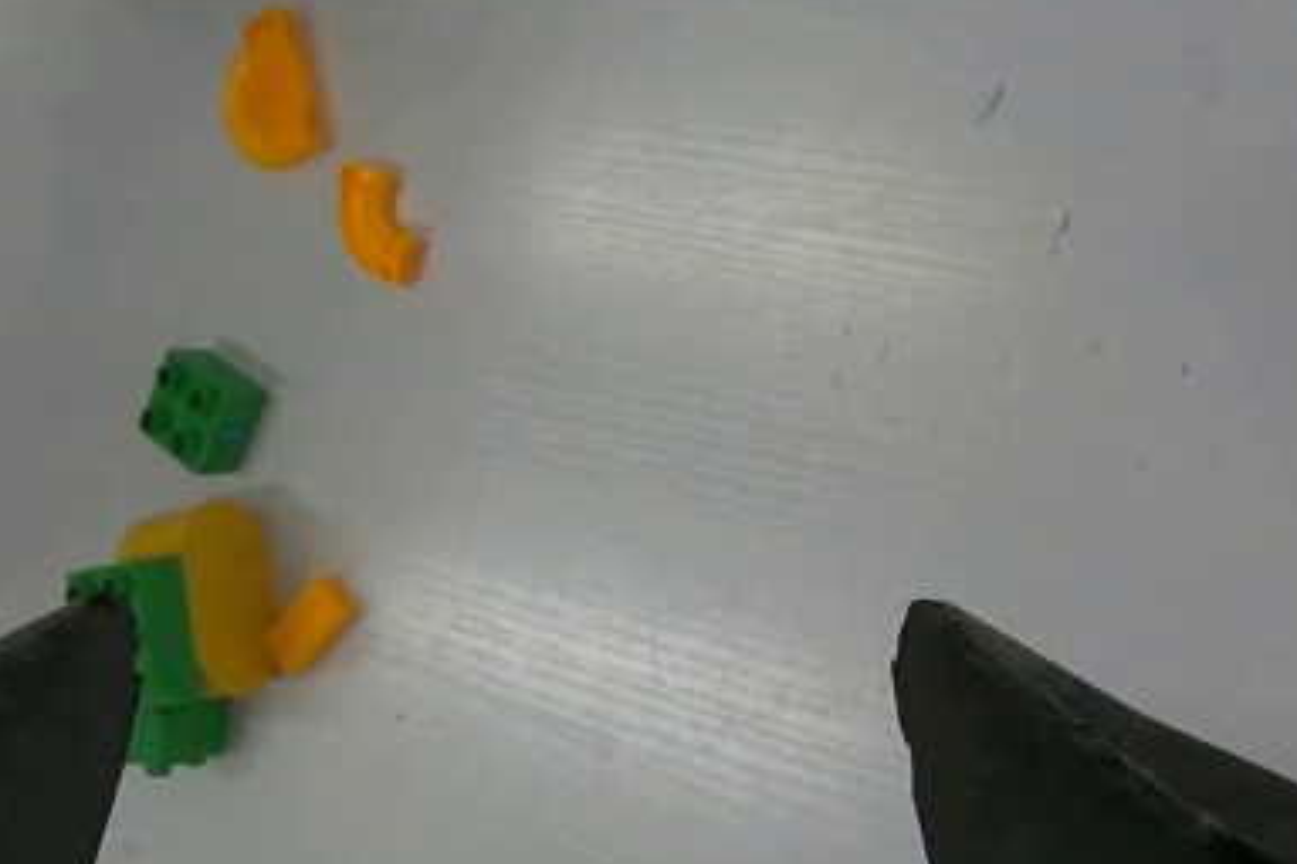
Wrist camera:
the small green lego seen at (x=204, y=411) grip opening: 0.04 m
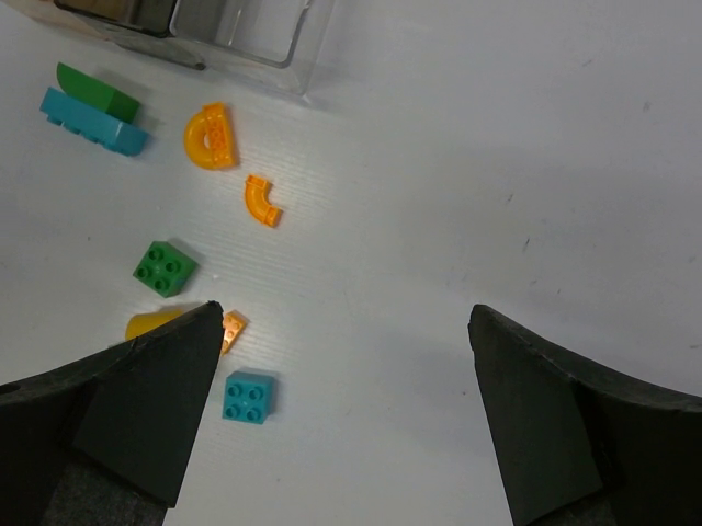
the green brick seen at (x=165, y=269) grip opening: 0.04 m
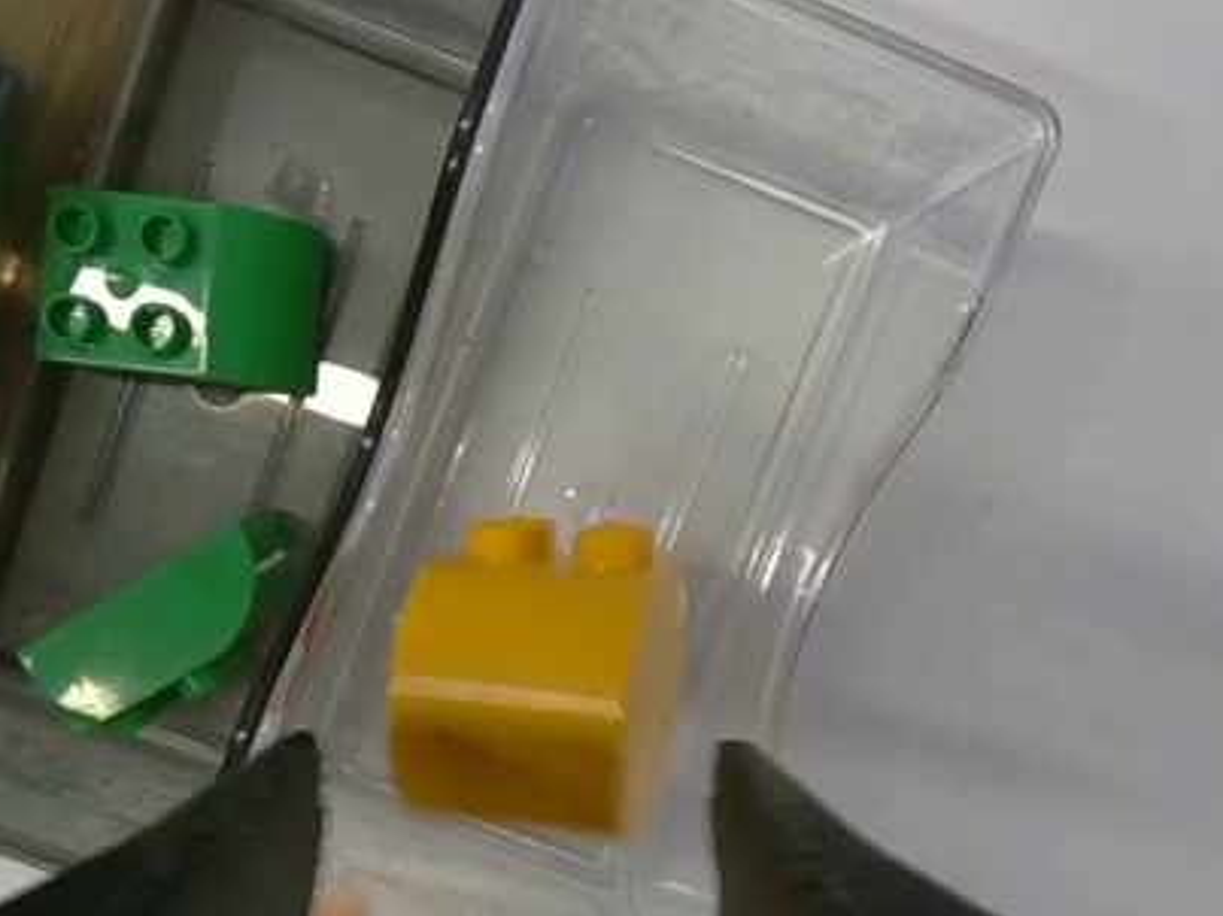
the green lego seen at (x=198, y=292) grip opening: 0.03 m
